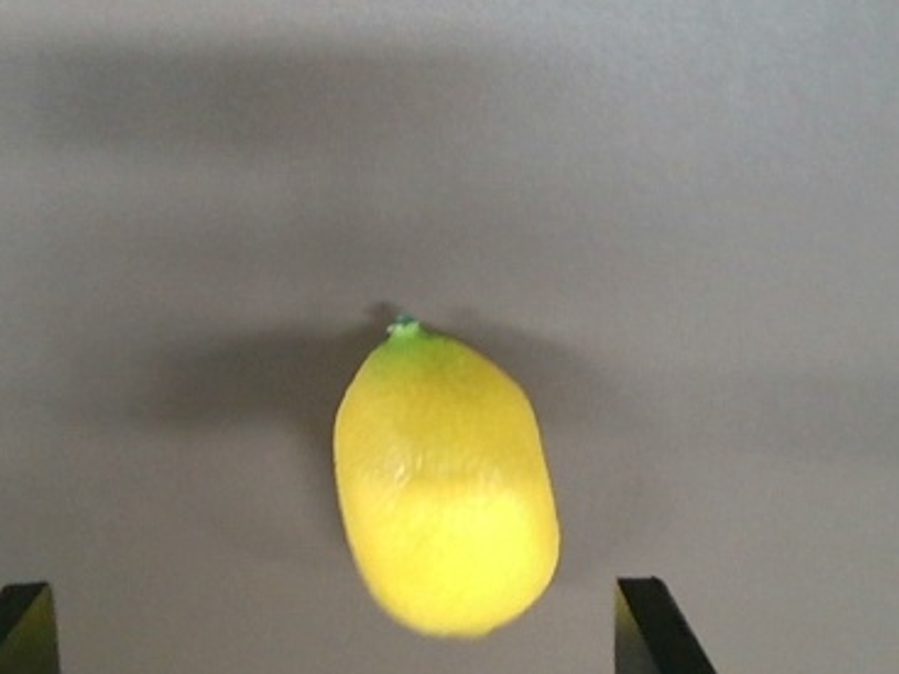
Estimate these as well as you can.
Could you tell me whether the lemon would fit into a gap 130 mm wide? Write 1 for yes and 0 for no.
1
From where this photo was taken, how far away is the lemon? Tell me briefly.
The lemon sits 242 mm from the camera.
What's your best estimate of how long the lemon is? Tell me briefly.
The longest visible dimension of the lemon is 88 mm.
